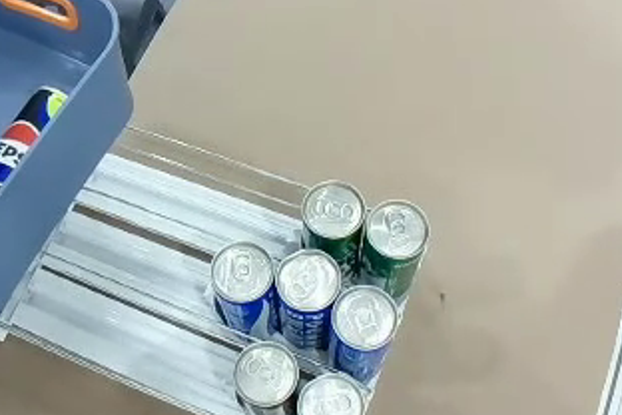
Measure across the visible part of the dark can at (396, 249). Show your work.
True size: about 4.7 cm
Edge pixels: (364, 243), (421, 255)
Apparent size = sqrt((421 - 364)^2 + (255 - 243)^2) = 58 px
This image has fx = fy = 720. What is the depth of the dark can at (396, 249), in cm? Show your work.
Depth = focal length * true size / apparent size = 720 * 4.7 / 58 = 58.3 cm
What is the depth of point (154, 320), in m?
0.699
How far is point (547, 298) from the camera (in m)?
0.678
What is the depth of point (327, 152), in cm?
75.3
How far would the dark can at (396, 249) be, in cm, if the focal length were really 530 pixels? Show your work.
Depth = focal length * true size / apparent size = 530 * 4.7 / 58 = 42.9 cm
